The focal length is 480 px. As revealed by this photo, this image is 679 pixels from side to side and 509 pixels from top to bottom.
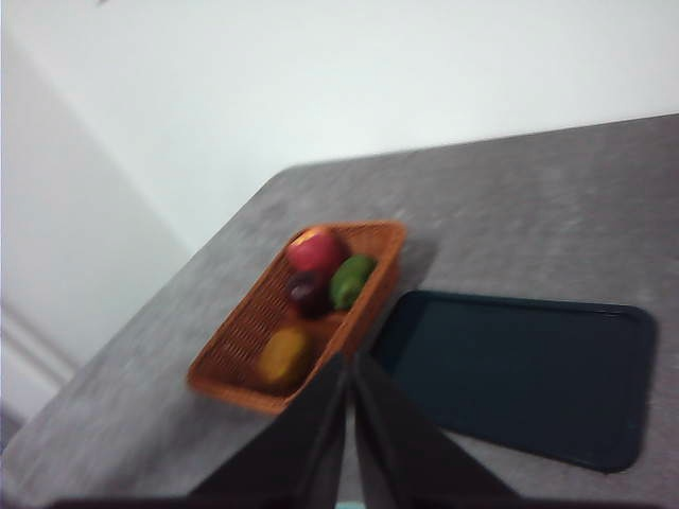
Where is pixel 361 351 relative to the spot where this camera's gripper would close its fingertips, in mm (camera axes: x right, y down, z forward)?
(14, 85, 434)

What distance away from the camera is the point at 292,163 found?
1.091 m

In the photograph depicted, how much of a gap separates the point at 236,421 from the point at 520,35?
635mm

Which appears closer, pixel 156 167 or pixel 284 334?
pixel 284 334

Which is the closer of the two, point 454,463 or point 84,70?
point 454,463

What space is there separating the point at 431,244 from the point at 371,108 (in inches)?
13.77

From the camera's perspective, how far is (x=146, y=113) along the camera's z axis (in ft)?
3.963

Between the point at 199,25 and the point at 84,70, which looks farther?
the point at 84,70

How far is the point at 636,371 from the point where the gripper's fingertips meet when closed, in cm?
37.0

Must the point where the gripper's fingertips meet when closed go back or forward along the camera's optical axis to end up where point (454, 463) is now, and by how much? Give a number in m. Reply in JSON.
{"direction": "back", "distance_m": 0.049}

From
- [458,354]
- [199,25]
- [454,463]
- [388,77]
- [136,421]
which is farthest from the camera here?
[199,25]

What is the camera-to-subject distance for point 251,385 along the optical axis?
0.579m

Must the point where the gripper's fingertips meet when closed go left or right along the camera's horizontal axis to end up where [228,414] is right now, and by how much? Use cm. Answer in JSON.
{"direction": "left", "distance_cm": 14.3}

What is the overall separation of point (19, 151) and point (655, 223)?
55.77 inches

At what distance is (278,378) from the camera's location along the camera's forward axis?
51.7 centimetres

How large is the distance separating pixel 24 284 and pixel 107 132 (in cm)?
47.6

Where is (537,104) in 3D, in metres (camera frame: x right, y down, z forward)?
(0.288, -0.227, 0.732)

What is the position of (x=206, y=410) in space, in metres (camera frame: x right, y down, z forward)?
(-0.175, 0.195, 0.592)

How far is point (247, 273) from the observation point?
80.7 cm

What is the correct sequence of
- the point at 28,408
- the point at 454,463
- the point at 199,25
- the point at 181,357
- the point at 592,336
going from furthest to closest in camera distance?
the point at 28,408, the point at 199,25, the point at 181,357, the point at 592,336, the point at 454,463

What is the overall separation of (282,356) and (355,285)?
4.66 inches

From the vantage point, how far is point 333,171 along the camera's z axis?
97.6 cm

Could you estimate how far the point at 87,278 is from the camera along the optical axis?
1416 mm

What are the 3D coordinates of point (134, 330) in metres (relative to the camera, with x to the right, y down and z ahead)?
(-0.365, 0.132, 0.819)

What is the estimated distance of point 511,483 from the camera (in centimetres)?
37.9

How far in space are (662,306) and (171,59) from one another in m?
1.006

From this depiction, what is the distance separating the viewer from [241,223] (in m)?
0.975
